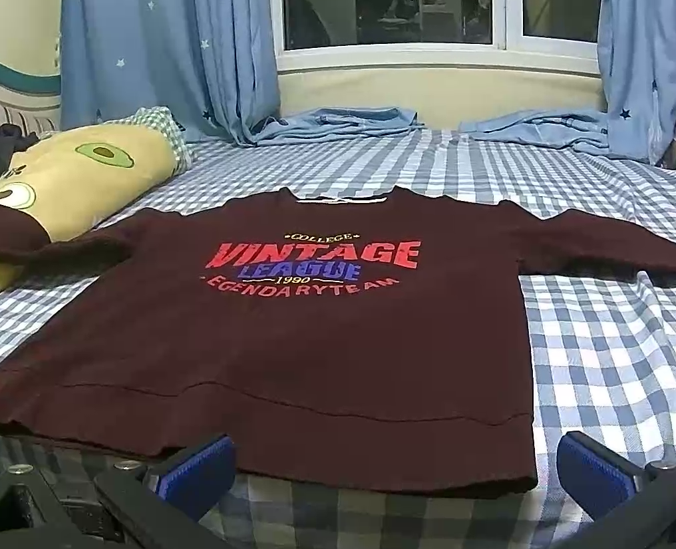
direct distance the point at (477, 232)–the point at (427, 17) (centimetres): 128.7
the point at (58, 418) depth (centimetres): 34.2
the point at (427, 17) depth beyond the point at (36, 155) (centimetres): 63.2
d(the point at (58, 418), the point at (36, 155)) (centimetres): 85.9
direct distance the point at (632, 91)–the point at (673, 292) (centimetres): 101.9
